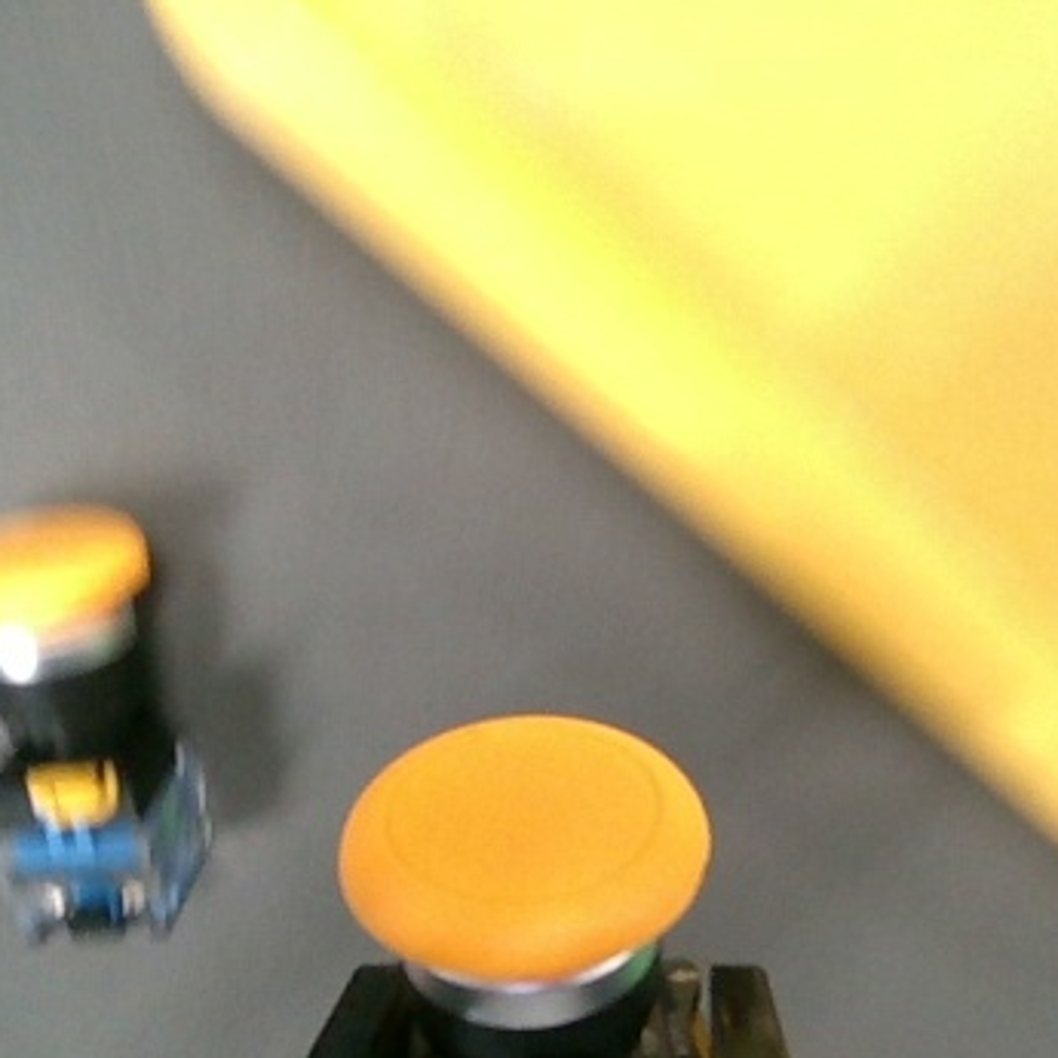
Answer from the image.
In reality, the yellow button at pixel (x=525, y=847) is 4.1 centimeters wide.
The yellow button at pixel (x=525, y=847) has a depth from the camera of 13.1 centimeters.
